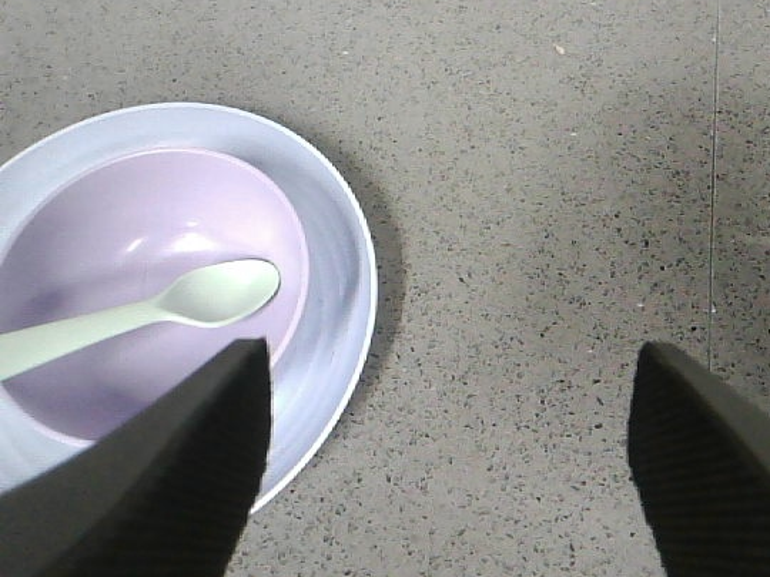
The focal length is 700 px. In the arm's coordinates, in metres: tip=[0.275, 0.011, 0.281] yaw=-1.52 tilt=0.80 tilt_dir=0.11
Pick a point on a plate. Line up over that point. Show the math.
Plate: pixel (315, 376)
Going straight down, the gripper lands at: (475, 480)
Offset right in the image: about -0.073 m
Offset up in the image: about 0.043 m
Image right, in the arm's axes = (cos(yaw), sin(yaw)) = (cos(-1.52), sin(-1.52)) = (0.051, -0.999)
Image up, in the arm's axes = (-sin(yaw), cos(yaw)) = (0.999, 0.051)
Move = offset right * image right + offset up * image up = -0.073 * (0.051, -0.999) + 0.043 * (0.999, 0.051) = (0.039, 0.075) m
New position = tip + move = (0.275, 0.011) + (0.039, 0.075) = (0.314, 0.086) m
Distance to move = sqrt(0.039^2 + 0.075^2) = 0.085 m
Lined up to begin with (within 0.02 m)? 0.085 >= 0.02, so no
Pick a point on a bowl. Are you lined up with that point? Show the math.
Bowl: pixel (147, 217)
Going straight down, the gripper lands at: (475, 480)
Offset right in the image: about -0.159 m
Offset up in the image: about 0.118 m
Image right, in the arm's axes = (cos(yaw), sin(yaw)) = (cos(-1.52), sin(-1.52)) = (0.051, -0.999)
Image up, in the arm's axes = (-sin(yaw), cos(yaw)) = (0.999, 0.051)
Move = offset right * image right + offset up * image up = -0.159 * (0.051, -0.999) + 0.118 * (0.999, 0.051) = (0.110, 0.165) m
New position = tip + move = (0.275, 0.011) + (0.110, 0.165) = (0.385, 0.176) m
Distance to move = sqrt(0.110^2 + 0.165^2) = 0.198 m
Lined up (within 0.02 m)? 0.198 >= 0.02, so no
